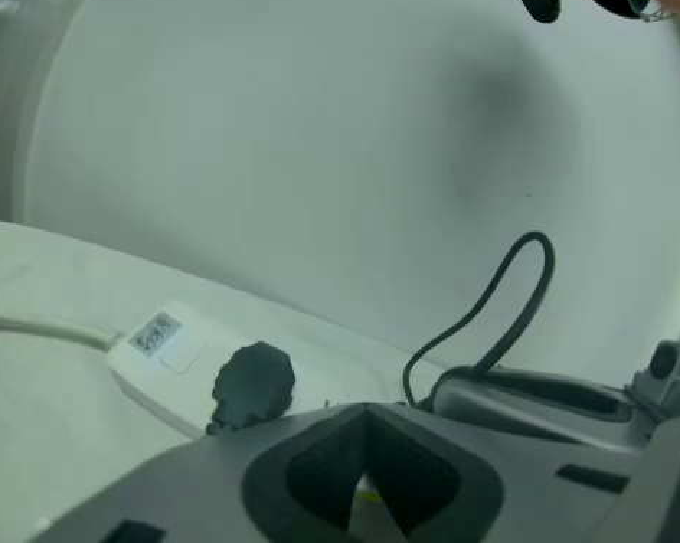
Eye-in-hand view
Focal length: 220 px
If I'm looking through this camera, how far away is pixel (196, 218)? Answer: It's 18.7cm away.
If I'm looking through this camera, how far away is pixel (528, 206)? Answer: It's 18.5cm away.
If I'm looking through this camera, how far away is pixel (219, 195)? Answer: It's 18.1cm away.
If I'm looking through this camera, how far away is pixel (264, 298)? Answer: It's 21.4cm away.
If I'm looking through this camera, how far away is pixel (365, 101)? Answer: It's 15.8cm away.
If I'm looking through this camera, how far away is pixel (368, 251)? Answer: It's 20.4cm away.
